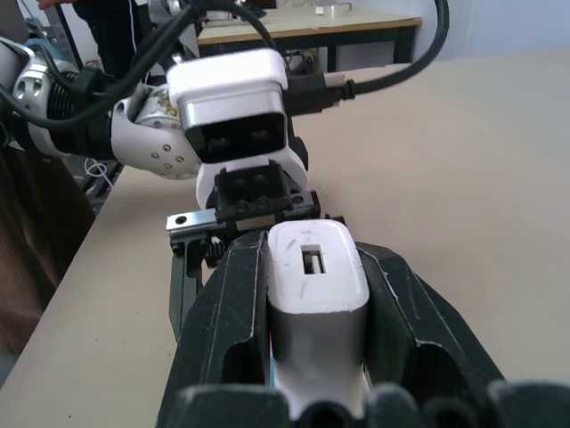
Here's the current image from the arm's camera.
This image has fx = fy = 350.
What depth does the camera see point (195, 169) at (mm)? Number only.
264
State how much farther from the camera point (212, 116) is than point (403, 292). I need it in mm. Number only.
64
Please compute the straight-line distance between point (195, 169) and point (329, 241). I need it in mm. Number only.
195
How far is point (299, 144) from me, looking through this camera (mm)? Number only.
240
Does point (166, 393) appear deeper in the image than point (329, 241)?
no
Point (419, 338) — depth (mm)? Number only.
59
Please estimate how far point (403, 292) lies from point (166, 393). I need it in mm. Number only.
45
